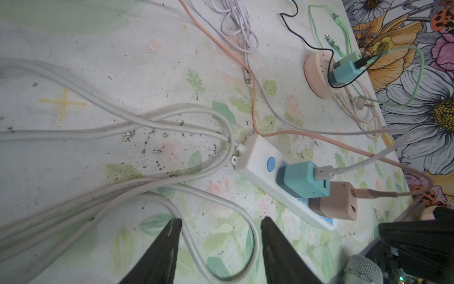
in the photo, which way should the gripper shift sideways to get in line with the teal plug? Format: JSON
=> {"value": "right"}
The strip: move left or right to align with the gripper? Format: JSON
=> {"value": "left"}
